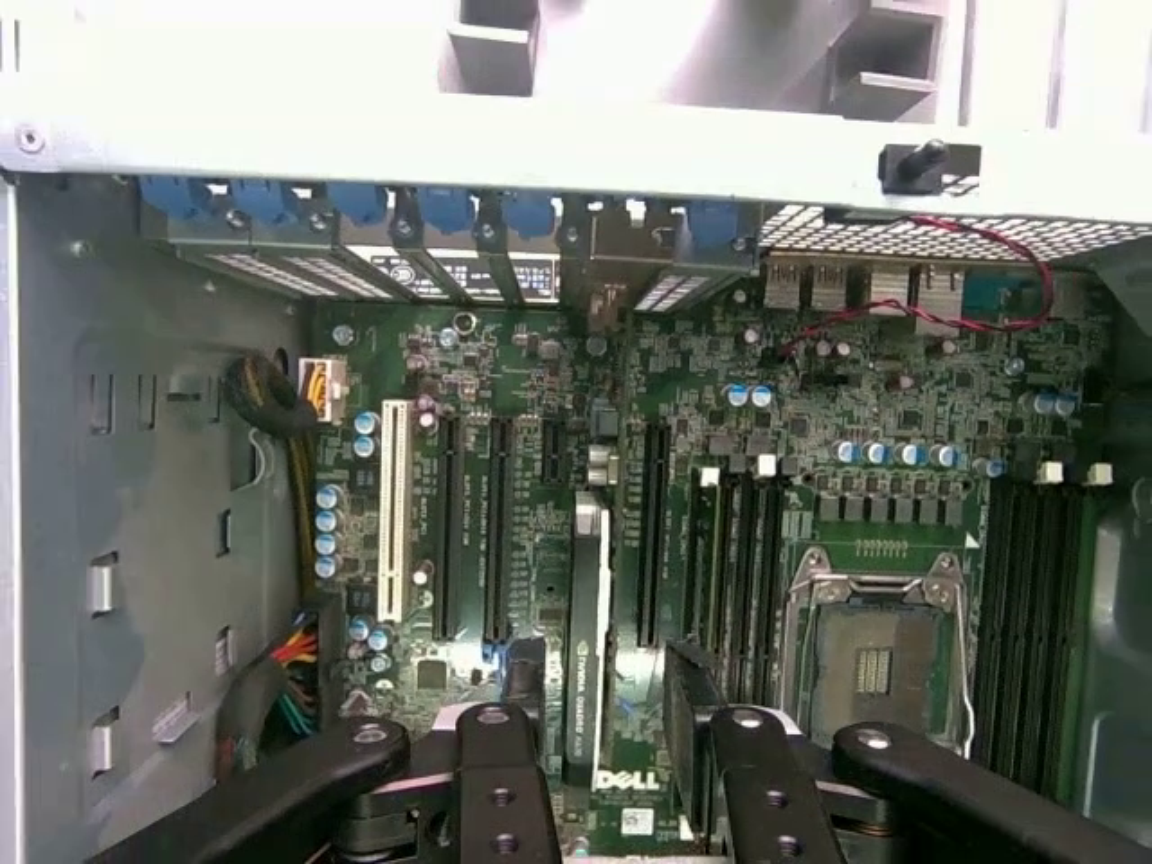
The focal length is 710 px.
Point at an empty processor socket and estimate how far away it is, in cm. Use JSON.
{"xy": [875, 659], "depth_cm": 29.3}
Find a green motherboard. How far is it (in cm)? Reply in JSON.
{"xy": [864, 377], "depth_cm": 28.6}
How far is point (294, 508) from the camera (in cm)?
28.1
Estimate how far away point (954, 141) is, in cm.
13.4
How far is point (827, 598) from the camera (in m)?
0.289
